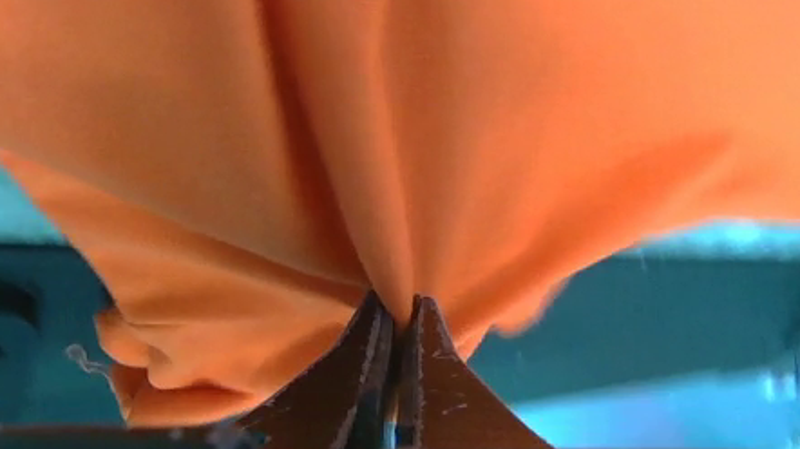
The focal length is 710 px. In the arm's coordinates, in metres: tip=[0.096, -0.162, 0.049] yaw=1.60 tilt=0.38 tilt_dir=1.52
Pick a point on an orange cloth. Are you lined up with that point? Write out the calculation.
Orange cloth: at (303, 46)
Spot straight below the gripper: (396, 282)
Offset right in the picture: about -0.007 m
Offset up in the picture: about 0.047 m
Picture right, in the arm's axes = (cos(yaw), sin(yaw)) = (cos(1.60), sin(1.60)) = (-0.029, 1.000)
Picture up, in the arm's axes = (-sin(yaw), cos(yaw)) = (-1.000, -0.029)
Move = offset right * picture right + offset up * picture up = -0.007 * (-0.029, 1.000) + 0.047 * (-1.000, -0.029) = (-0.047, -0.008) m
Goal = tip + move = (0.096, -0.162) + (-0.047, -0.008) = (0.049, -0.170) m
Distance to move = sqrt((-0.047)^2 + (-0.008)^2) = 0.048 m
Lined up (within 0.02 m)? 0.048 >= 0.02, so no
